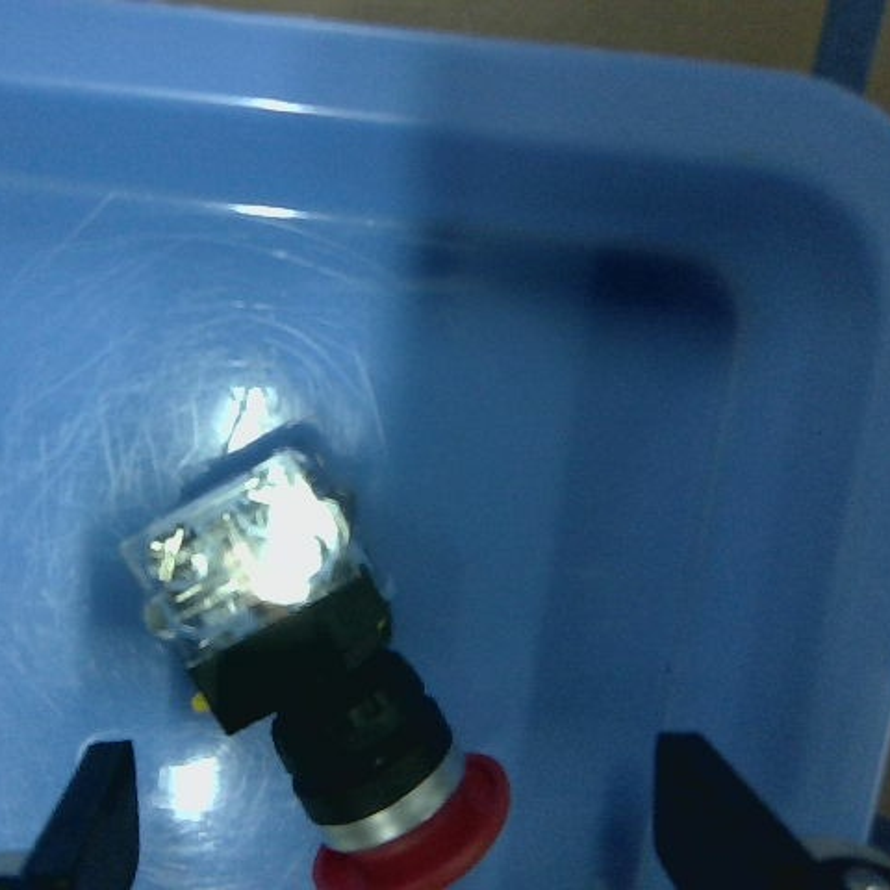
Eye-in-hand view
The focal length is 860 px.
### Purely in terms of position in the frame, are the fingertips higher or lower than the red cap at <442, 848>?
The fingertips are higher in the frame.

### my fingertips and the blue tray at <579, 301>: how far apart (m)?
The gap is 0.092 m.

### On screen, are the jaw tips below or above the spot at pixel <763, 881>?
The jaw tips appear above the spot at pixel <763, 881> in the 2D image.

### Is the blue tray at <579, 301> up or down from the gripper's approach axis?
You'd move up.

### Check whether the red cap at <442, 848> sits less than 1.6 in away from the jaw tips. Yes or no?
yes

